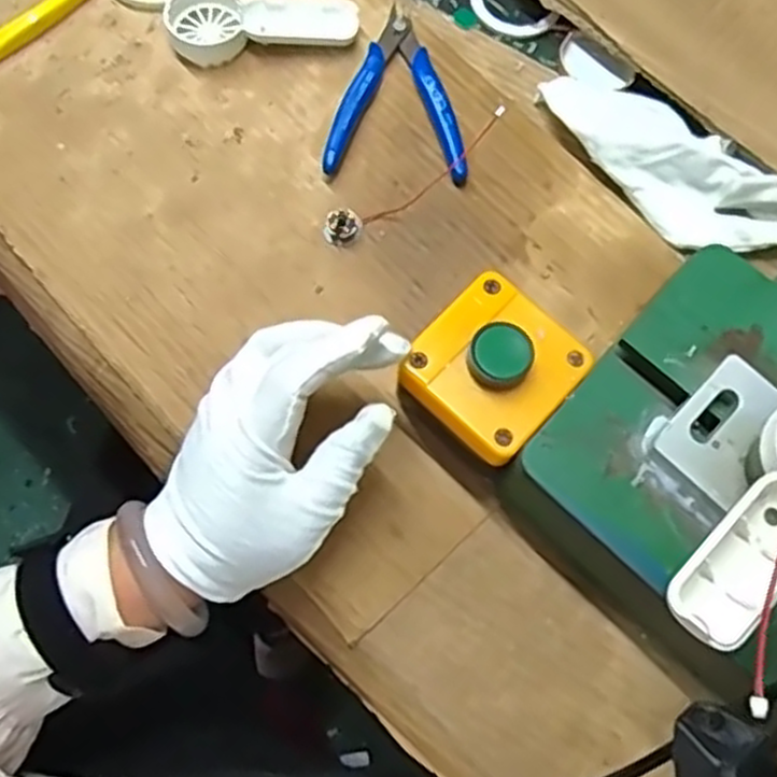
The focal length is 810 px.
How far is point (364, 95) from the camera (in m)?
0.468
